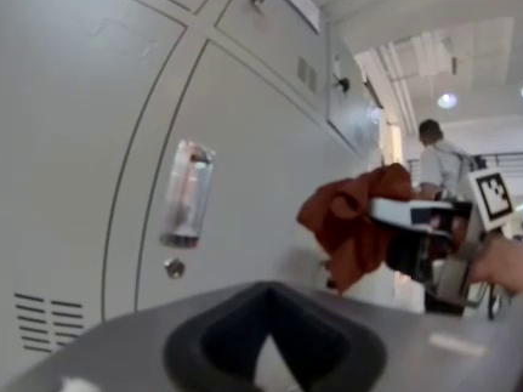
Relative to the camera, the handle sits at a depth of 0.184 m.
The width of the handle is 0.045 m.
